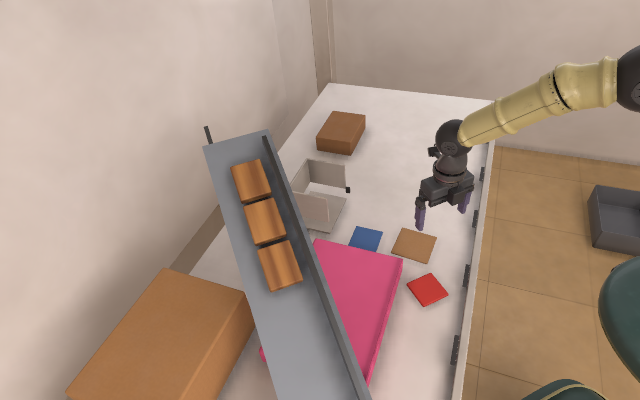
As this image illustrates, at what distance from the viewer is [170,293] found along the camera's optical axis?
88.1 centimetres

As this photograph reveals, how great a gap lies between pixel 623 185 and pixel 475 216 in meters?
1.856

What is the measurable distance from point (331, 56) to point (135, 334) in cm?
134.1

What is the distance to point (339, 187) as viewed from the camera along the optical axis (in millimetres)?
1215

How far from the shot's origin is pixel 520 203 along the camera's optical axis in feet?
7.697

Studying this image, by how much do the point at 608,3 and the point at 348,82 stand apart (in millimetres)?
1494

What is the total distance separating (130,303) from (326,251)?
0.674m

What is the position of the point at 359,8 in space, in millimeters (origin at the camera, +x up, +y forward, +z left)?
(1168, 2471, -241)

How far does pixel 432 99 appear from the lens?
1639mm

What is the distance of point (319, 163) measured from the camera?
1178mm

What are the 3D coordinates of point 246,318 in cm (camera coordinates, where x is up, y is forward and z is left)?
(-26.4, 90.2, 16.4)

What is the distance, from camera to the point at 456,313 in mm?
946

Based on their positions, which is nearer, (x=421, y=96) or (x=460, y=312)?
(x=460, y=312)

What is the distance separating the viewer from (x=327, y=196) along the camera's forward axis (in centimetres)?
125.4

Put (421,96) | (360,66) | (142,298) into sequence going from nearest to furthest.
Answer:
1. (142,298)
2. (421,96)
3. (360,66)

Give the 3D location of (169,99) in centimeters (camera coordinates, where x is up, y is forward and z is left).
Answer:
(31.0, 125.1, 46.5)

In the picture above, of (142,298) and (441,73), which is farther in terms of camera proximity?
(441,73)

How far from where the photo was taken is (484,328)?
71.28 inches

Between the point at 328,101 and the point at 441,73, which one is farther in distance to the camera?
the point at 441,73

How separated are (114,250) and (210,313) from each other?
49.5cm

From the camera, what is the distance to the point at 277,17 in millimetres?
1999

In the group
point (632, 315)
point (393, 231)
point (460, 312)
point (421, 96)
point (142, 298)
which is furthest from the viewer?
point (421, 96)

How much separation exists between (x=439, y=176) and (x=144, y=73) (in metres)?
0.854
